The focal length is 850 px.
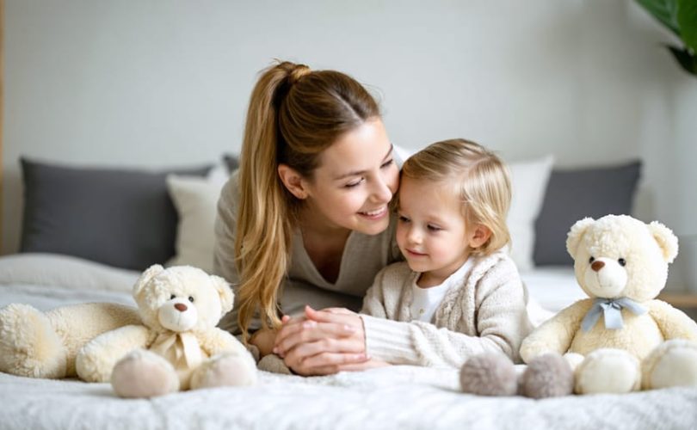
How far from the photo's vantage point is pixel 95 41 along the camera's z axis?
3547 millimetres

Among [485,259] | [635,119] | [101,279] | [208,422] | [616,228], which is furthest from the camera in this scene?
[635,119]

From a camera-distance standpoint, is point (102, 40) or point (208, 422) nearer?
point (208, 422)

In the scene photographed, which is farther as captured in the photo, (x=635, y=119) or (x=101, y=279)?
(x=635, y=119)

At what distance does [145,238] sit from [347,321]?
1.70 metres

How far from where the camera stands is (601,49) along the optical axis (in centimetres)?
341

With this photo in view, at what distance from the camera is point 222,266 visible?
1979 millimetres

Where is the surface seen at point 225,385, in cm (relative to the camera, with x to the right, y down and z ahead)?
(-19, 26, 129)

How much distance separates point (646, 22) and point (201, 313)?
2589mm

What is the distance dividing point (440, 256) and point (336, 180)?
0.26 m

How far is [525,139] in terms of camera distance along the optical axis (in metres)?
3.46

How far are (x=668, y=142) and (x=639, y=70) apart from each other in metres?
0.31

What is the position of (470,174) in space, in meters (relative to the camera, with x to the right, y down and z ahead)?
(0.25, -0.08, 1.71)

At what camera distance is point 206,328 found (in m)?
1.48

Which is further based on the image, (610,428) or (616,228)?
(616,228)

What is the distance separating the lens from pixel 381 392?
126 centimetres

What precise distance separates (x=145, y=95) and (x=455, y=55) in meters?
1.30

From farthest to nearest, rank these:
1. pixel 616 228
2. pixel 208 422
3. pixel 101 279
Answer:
pixel 101 279
pixel 616 228
pixel 208 422

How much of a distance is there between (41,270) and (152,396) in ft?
5.18

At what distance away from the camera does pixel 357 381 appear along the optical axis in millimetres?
1398

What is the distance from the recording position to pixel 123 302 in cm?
232

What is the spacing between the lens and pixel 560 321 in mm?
1528

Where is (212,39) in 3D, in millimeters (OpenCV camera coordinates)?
(-563, -731, 3518)
